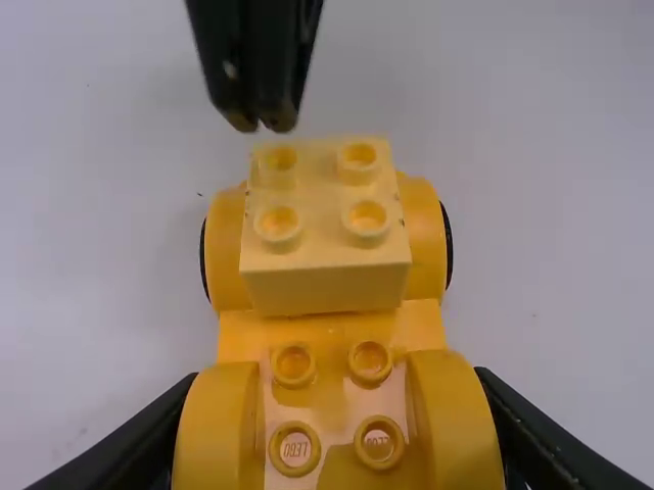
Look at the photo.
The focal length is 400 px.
Determine whether the small yellow block is within 5 centimeters of the end-effector fingertips. Reply YES or NO.
Answer: YES
